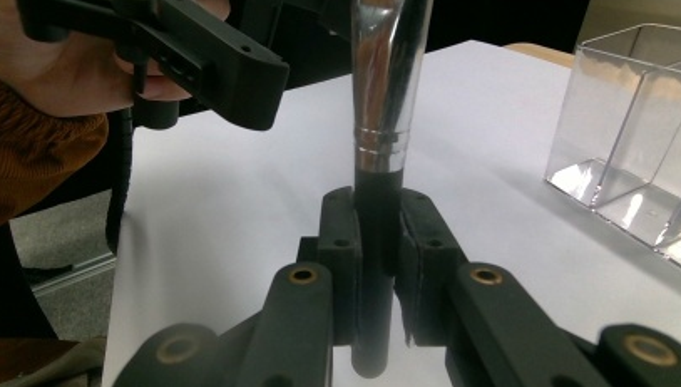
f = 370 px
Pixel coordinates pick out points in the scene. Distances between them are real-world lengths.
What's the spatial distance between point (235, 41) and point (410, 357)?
0.161 metres
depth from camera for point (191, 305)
0.223 metres
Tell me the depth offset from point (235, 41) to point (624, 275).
0.106 metres
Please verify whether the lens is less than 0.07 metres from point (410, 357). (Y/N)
N
